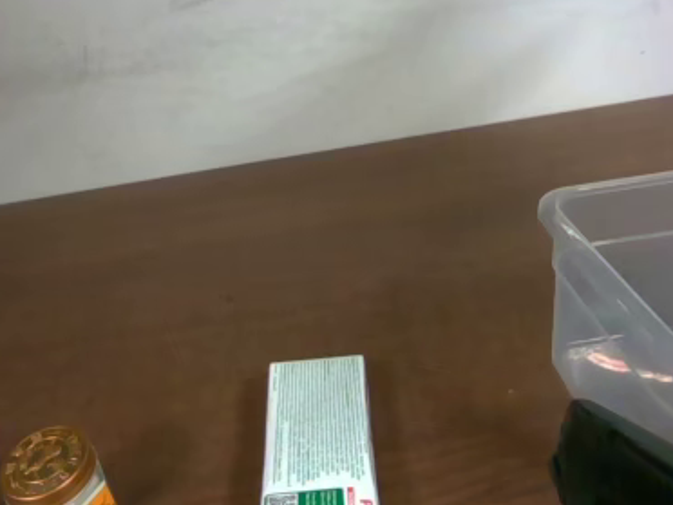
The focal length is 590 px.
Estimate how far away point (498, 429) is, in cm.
29.4
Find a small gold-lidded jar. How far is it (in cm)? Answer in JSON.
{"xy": [56, 495], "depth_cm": 23.8}
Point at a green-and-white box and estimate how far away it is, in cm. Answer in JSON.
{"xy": [319, 491], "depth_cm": 24.6}
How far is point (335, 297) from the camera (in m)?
0.407
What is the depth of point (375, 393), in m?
0.327
